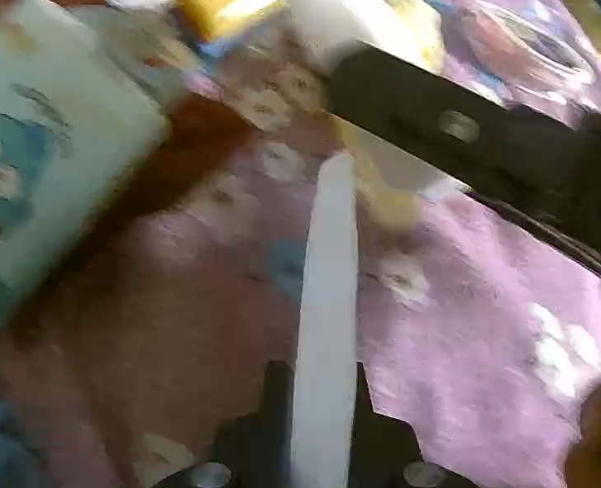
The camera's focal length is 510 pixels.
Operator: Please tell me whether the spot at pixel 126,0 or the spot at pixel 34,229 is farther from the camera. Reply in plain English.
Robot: The spot at pixel 126,0 lies farther out.
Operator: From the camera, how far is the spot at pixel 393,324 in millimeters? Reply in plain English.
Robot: It's roughly 180 millimeters from the lens.
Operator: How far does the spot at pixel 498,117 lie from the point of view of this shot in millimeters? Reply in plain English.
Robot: Roughly 91 millimeters.
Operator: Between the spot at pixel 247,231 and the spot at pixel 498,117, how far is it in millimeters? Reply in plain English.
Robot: It comes to 103 millimeters.
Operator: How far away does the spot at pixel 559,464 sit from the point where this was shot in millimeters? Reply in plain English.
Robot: 179 millimeters, roughly.
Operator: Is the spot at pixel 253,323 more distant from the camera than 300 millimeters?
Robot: No.
